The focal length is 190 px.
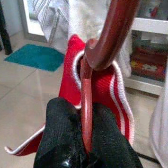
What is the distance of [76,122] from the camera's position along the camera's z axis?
0.07 m

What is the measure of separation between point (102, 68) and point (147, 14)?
1.09 metres

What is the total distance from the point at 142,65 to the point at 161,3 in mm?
375

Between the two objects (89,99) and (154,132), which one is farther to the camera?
(154,132)

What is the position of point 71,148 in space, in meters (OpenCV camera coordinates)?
(-0.004, 0.020, 0.059)

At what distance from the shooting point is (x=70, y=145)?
0.196ft

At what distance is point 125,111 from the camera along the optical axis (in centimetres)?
9.9

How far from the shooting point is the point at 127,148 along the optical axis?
0.06 meters

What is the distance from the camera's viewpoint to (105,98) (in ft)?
0.32

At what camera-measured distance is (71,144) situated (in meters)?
0.06

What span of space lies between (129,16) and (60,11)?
42.0cm

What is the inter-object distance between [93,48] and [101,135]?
0.099 ft

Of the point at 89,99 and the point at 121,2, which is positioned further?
the point at 89,99

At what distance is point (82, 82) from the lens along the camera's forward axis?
3.36 inches

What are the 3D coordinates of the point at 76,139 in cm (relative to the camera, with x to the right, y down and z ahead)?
(-0.2, 1.9, 6.3)

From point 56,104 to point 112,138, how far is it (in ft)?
0.09

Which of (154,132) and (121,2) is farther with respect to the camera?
(154,132)

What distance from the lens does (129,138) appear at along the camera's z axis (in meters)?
0.10

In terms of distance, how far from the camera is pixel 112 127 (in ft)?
0.23

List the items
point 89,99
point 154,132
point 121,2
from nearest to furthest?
1. point 121,2
2. point 89,99
3. point 154,132

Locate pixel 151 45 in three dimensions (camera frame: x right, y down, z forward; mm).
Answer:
(384, -220, 1158)

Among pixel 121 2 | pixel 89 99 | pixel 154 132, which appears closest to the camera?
pixel 121 2

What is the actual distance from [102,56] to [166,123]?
2.270ft
